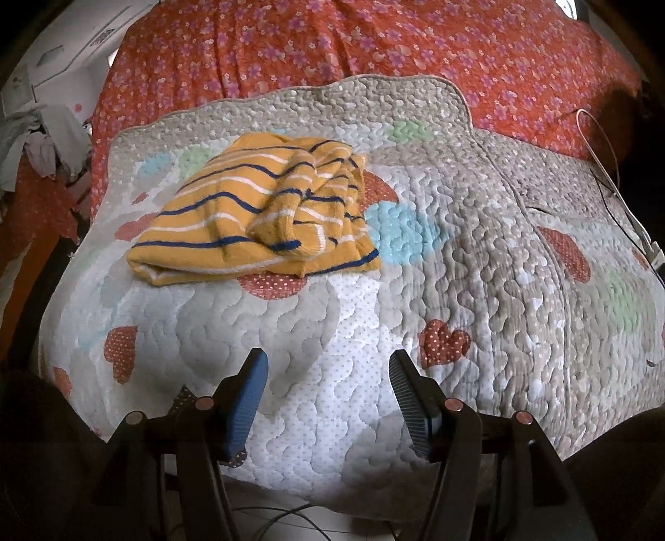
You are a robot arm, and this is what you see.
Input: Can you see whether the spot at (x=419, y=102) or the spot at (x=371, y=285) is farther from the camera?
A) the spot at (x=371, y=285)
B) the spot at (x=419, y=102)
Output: B
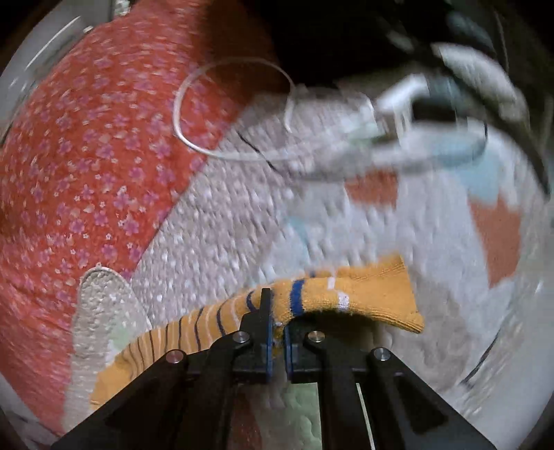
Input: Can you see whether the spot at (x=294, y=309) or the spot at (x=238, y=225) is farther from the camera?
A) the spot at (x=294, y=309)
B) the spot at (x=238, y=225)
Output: B
